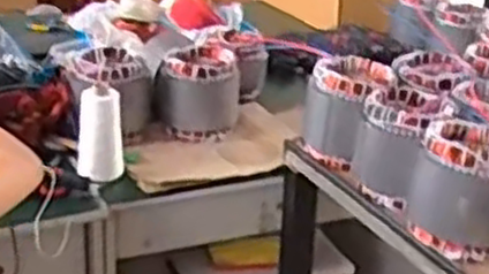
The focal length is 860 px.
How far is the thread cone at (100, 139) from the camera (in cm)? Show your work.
Endpoints: (100, 82), (99, 184)
Physical size ≈ 18.2 cm
Size in the image = sqrt((100 - 99)^2 + (184 - 82)^2) = 102 px
Distance = focal length * physical size / size in the image = 860 * 18.2 / 102 = 153.5 cm
